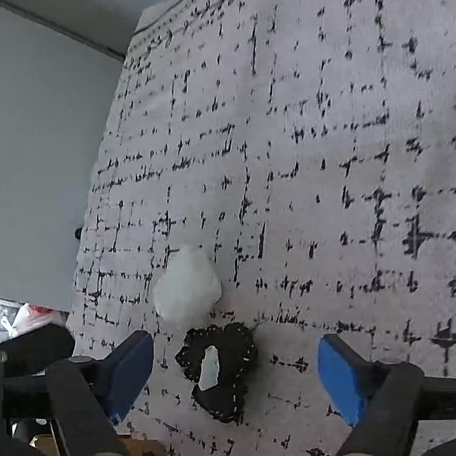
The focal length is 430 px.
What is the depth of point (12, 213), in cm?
119.2
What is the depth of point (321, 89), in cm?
23.2
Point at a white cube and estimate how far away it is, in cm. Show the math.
Location: (188, 290)
Opposite edges: (165, 324), (208, 256)
Size in the image = √((208 - 165)² + (324 - 256)²) = 80 px
Actual size ≈ 5.0 cm
Depth = focal length · actual size / size in the image = 430 · 5.0 / 80 = 26.9 cm
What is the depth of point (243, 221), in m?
0.263
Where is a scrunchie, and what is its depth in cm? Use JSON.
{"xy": [219, 373], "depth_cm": 22.2}
